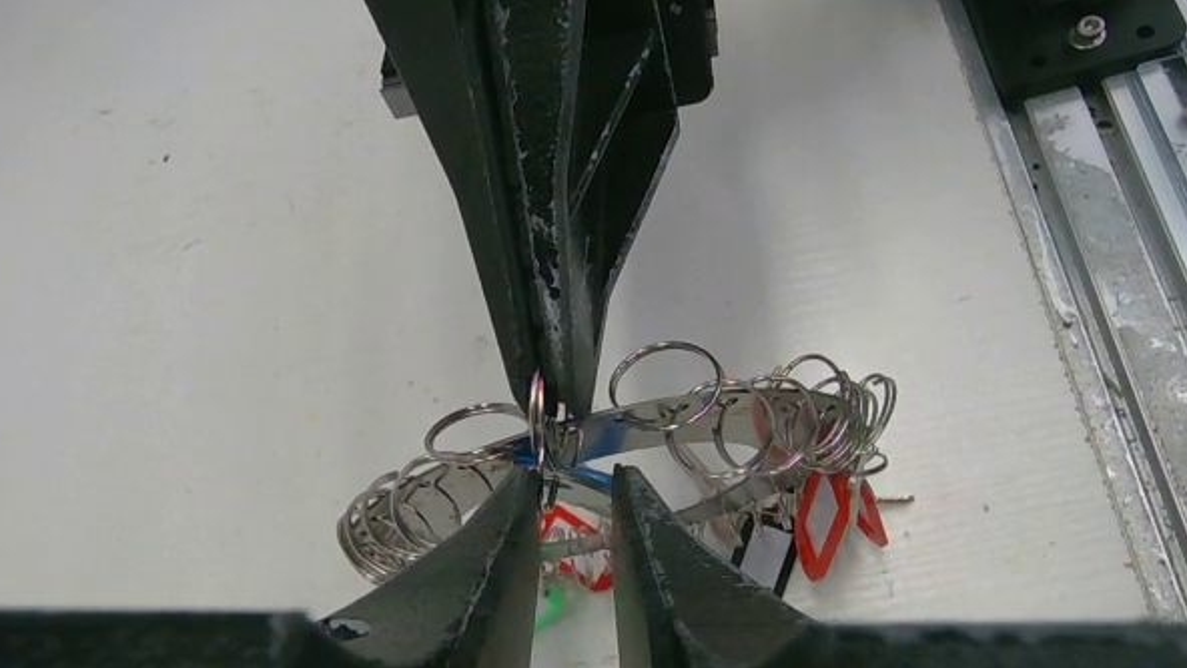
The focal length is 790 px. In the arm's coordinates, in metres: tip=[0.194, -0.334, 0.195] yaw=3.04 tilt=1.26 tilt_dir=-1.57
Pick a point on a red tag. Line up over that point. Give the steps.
Red tag: pixel (825, 516)
Going straight down, the gripper lands at: (727, 590)
Gap right in the image ≈ 0.040 m
Gap up in the image ≈ 0.024 m
Image right, in the arm's axes = (cos(yaw), sin(yaw)) = (cos(3.04), sin(3.04)) = (-0.995, 0.101)
Image up, in the arm's axes = (-sin(yaw), cos(yaw)) = (-0.101, -0.995)
Move = gap right × image right + gap up × image up = 0.040 × (-0.995, 0.101) + 0.024 × (-0.101, -0.995) = (-0.042, -0.020) m
Goal = tip + move = (0.194, -0.334) + (-0.042, -0.020) = (0.152, -0.354) m
Length of the move = √((-0.042)² + (-0.020)²) = 0.047 m
Lined up before the move (within 0.02 m)? 0.047 ≥ 0.02, so no
